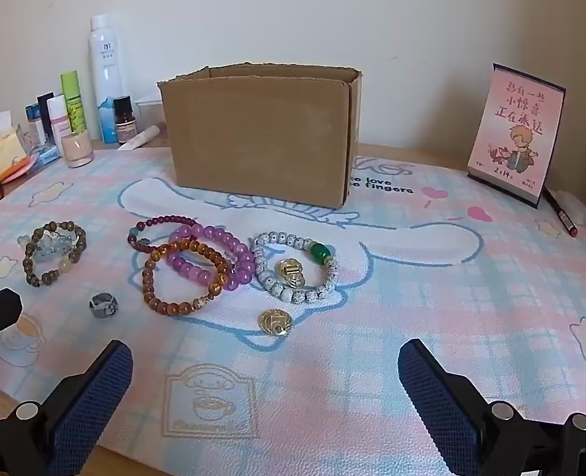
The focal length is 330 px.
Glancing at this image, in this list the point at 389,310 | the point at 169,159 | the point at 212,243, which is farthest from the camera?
the point at 169,159

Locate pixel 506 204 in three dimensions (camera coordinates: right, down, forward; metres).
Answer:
(0.251, -0.042, 0.327)

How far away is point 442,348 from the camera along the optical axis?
172 millimetres

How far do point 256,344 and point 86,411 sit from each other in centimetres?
11.4

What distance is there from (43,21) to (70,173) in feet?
1.326

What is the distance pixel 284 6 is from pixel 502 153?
36.3 cm

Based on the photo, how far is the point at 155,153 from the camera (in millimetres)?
434

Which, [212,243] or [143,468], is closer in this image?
[143,468]

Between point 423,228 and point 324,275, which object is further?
point 423,228

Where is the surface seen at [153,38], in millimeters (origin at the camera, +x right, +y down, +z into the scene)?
(-227, -342, 449)

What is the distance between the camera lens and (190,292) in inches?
8.00

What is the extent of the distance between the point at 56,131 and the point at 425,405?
0.628m

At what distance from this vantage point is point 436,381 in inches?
3.17

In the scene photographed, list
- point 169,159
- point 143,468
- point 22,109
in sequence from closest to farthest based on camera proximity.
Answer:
point 143,468 < point 169,159 < point 22,109

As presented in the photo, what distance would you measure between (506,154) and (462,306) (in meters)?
0.242

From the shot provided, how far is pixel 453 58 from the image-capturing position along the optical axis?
402 millimetres

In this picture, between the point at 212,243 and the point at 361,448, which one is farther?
the point at 212,243

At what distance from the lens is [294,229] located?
0.272m

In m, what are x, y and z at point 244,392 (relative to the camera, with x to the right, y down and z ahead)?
(-0.022, 0.075, 0.148)

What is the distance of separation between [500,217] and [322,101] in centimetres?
22.1

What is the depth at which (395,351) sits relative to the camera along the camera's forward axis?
0.172 m

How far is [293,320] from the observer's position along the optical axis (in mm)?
190

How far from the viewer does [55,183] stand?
36.4 centimetres
